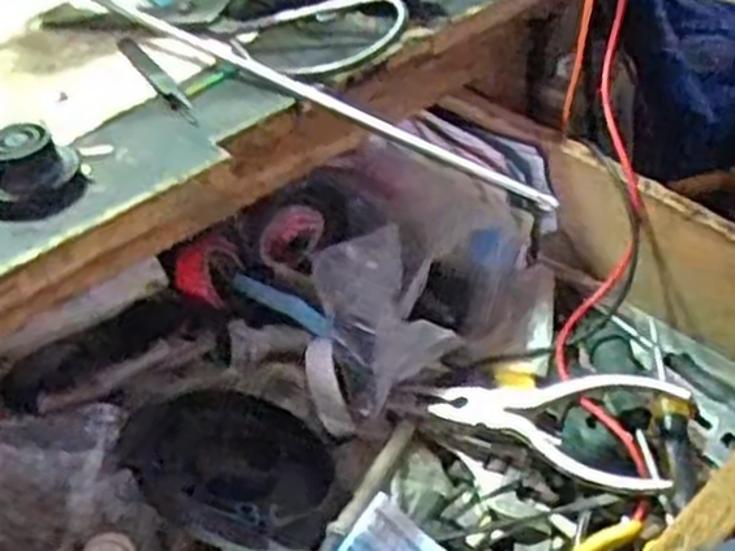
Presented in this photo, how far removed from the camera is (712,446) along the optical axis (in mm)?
504

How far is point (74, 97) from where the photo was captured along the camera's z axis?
47.3 cm

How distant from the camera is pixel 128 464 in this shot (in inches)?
17.42

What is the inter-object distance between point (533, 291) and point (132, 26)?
0.27 metres

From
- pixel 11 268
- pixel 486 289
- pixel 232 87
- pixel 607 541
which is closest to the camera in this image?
pixel 11 268

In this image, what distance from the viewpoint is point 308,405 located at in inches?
20.15

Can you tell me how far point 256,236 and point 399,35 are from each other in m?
0.15

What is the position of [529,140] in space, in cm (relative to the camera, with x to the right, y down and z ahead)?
(9.4, -7.9, 56.4)

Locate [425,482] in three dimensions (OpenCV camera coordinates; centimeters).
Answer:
(3.0, 10.5, 49.8)

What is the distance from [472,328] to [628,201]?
11.4 centimetres

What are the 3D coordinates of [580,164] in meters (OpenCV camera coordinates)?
(0.122, -0.063, 0.553)

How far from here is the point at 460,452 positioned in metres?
0.51

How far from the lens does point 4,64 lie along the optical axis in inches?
19.88

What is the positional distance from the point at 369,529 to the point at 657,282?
9.32 inches

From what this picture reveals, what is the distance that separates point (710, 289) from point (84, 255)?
326 millimetres

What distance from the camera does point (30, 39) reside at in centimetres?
52.2

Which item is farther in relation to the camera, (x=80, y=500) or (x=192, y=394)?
(x=192, y=394)

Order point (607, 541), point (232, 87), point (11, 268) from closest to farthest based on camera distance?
point (11, 268)
point (607, 541)
point (232, 87)

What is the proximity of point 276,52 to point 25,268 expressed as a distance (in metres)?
0.18

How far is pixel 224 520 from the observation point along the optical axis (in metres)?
0.43

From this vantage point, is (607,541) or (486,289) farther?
(486,289)

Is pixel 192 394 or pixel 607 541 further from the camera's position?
pixel 192 394

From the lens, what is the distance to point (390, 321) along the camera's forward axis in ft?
1.68
